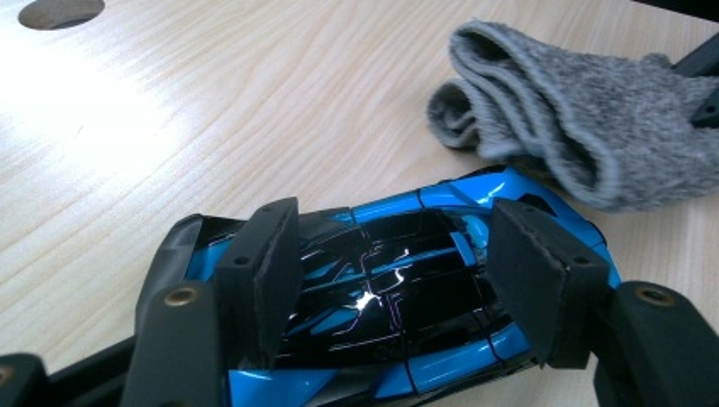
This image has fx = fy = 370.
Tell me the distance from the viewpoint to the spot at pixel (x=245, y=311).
roughly 6.6 cm
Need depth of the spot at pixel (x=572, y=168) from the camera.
roughly 12.0 cm
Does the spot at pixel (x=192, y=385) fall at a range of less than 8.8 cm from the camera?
yes
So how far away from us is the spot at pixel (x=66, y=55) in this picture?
roughly 21.2 cm
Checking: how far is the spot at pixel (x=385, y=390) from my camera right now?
roughly 8.2 cm
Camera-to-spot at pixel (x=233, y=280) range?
roughly 6.5 cm
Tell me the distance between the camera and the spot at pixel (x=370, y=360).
roughly 8.3 cm
